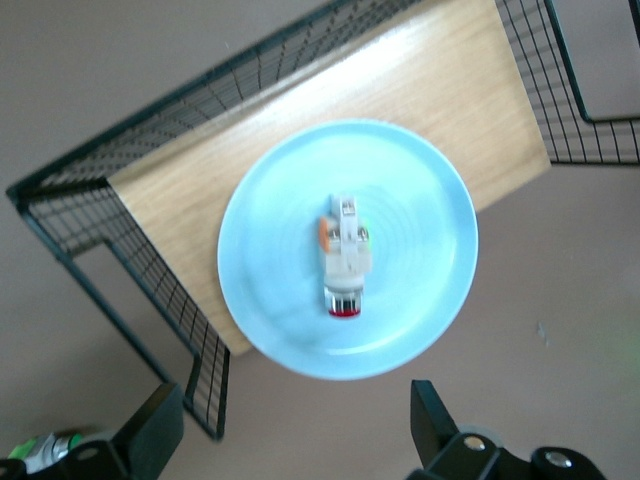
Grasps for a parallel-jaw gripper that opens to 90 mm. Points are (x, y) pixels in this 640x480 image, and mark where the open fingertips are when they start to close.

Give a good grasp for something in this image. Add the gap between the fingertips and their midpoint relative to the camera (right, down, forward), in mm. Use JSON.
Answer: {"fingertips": [[302, 255], [374, 247]], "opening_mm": 53, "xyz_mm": [11, 5, 279]}

